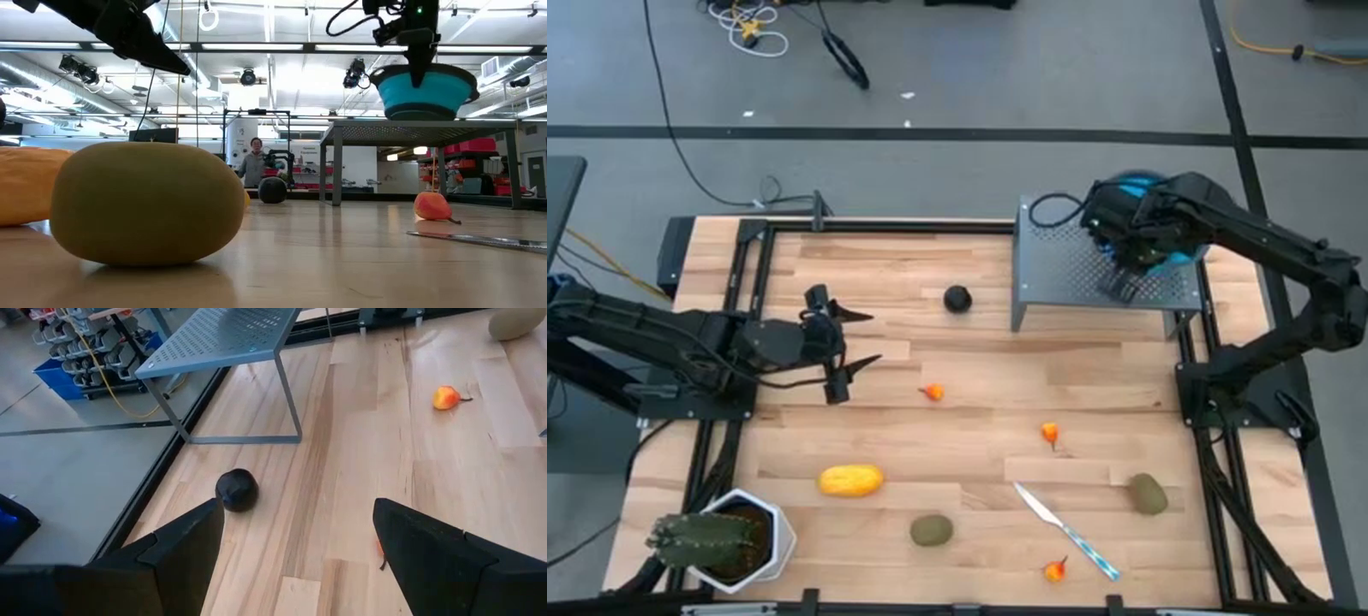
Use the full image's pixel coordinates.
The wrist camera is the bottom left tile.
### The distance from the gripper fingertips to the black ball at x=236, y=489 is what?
24.6 cm

